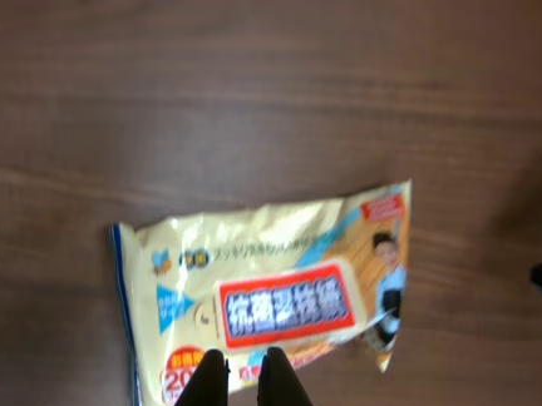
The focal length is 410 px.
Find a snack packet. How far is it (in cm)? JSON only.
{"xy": [247, 281], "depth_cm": 28.3}
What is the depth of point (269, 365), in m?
0.086
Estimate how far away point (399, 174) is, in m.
0.326
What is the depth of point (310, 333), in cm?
28.2
